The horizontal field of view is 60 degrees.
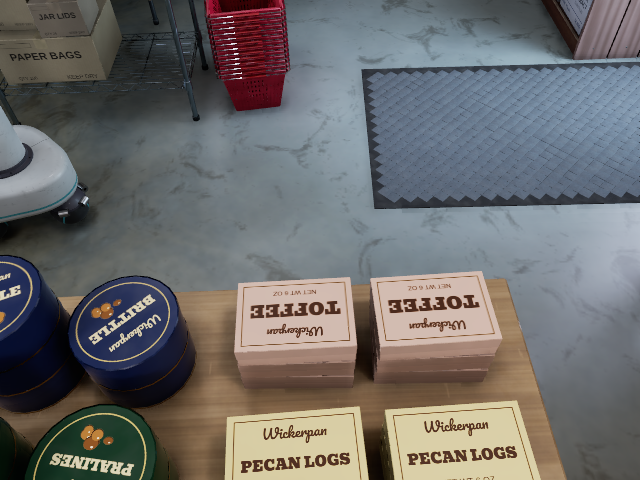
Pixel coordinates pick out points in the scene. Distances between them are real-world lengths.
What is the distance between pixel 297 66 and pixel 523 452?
2383 mm

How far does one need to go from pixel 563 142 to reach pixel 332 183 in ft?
3.227

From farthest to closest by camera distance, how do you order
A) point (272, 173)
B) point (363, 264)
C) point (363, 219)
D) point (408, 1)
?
point (408, 1) → point (272, 173) → point (363, 219) → point (363, 264)

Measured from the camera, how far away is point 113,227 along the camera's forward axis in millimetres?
2079

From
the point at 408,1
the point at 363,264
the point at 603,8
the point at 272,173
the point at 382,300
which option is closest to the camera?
the point at 382,300

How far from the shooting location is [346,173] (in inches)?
87.81

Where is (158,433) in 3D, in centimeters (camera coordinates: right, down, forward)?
(-22.7, 27.2, 78.1)

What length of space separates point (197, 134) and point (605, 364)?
1.783 m

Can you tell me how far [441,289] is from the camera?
778 millimetres

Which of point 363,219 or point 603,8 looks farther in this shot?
point 603,8

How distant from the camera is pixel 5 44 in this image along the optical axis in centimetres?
220.4

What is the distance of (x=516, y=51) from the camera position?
275.4cm

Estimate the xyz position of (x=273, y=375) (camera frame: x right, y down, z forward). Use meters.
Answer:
(-0.066, 0.191, 0.783)

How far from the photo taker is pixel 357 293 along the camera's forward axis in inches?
36.32

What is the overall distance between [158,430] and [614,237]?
69.90 inches

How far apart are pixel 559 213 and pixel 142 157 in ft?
5.487

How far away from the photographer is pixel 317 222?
2.067 meters

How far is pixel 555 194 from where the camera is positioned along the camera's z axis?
6.936 ft

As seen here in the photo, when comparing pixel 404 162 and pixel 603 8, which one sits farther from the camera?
pixel 603 8

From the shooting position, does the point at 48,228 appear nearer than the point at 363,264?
No

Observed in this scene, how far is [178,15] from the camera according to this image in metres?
3.070

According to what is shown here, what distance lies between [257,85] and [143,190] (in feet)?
2.182

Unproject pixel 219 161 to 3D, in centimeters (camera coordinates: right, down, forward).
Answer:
(-41.6, -32.5, 229.7)
